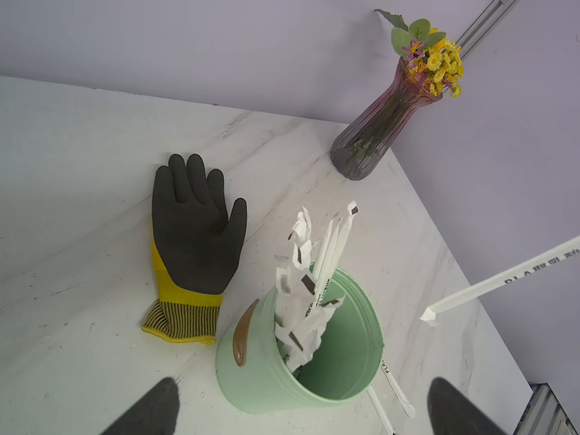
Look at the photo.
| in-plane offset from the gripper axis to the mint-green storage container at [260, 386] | left: 3.7 centimeters and down: 11.1 centimeters |
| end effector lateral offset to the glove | left: 13.6 centimeters |
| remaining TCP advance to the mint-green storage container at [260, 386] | 8.4 centimeters |
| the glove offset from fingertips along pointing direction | 24.3 centimeters |
